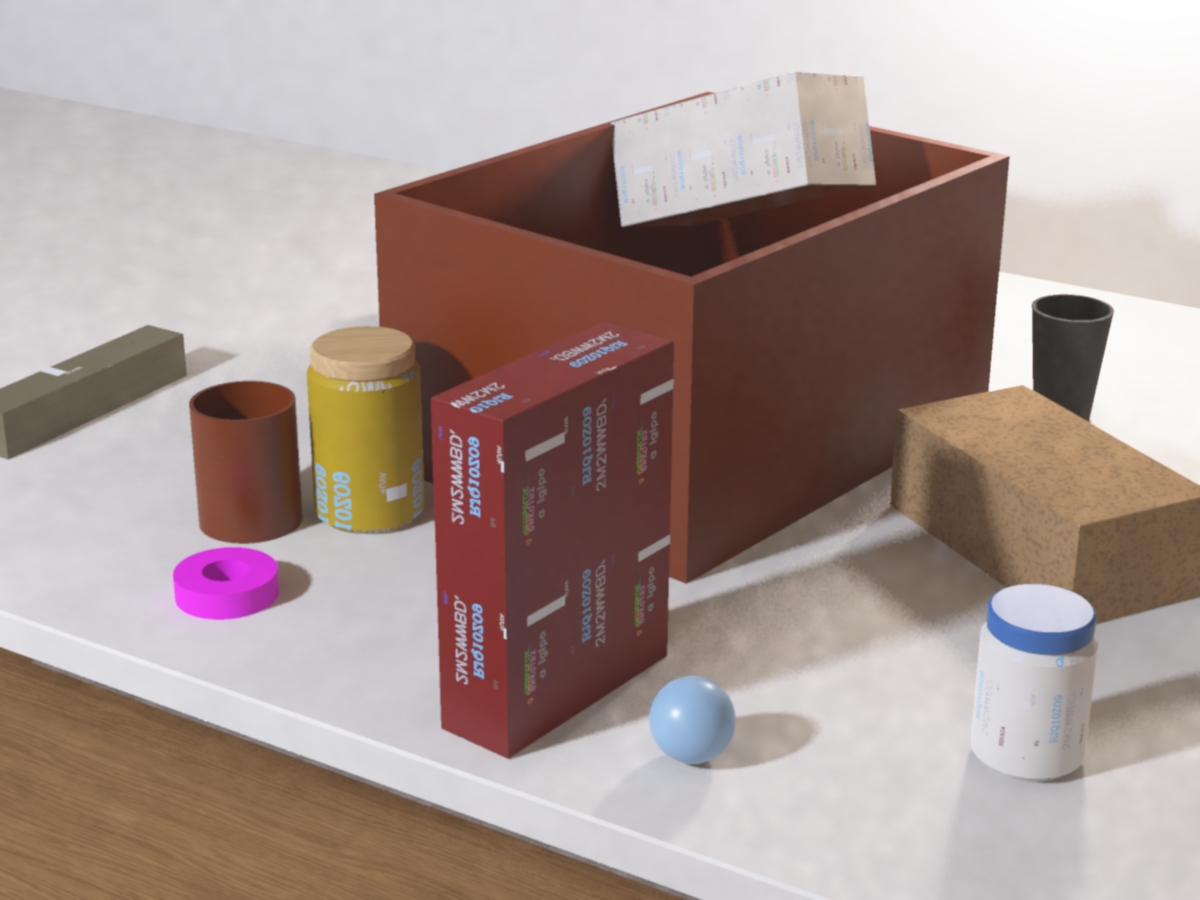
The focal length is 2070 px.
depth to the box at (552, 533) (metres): 1.2
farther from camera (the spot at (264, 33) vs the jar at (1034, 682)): spot at (264, 33)
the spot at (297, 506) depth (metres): 1.5
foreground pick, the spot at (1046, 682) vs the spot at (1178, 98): spot at (1046, 682)
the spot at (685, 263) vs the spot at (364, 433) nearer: spot at (364, 433)
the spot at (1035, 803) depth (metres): 1.2
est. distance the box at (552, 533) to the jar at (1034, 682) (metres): 0.3
